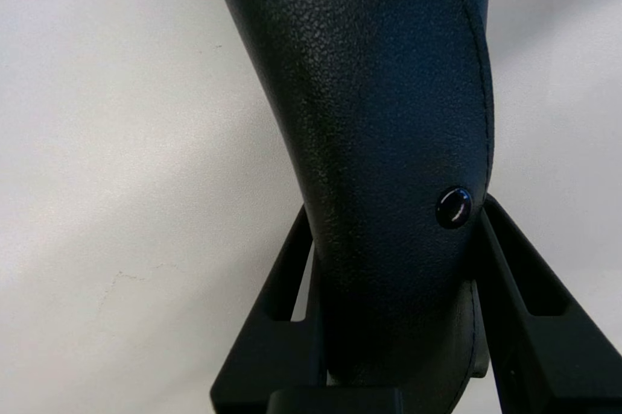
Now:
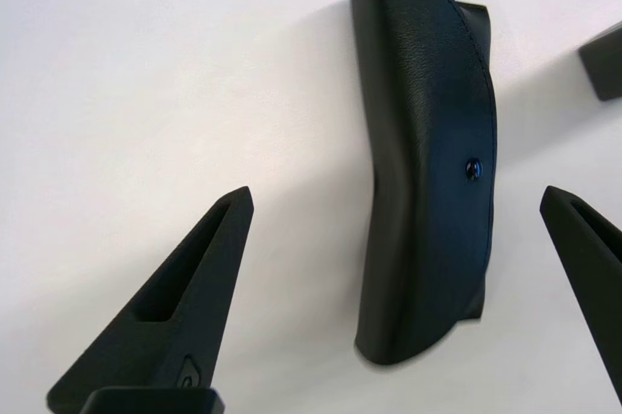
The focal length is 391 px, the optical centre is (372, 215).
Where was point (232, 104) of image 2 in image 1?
out of view
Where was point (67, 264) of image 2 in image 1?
out of view
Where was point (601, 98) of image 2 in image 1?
out of view
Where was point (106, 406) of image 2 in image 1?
on the gripper
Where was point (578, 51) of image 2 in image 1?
out of view
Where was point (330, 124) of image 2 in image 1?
[99, 51]
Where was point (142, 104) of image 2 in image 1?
out of view
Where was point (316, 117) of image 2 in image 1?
[66, 41]
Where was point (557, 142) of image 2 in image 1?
[554, 17]
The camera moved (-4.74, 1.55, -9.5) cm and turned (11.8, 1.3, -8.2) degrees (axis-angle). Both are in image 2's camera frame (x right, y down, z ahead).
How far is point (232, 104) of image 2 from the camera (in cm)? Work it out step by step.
In image 1: out of view, so can't triangulate
Depth by eye ≈ 19.8 cm
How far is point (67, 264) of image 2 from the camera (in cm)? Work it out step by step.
In image 1: out of view, so can't triangulate
Depth by eye ≈ 19.8 cm
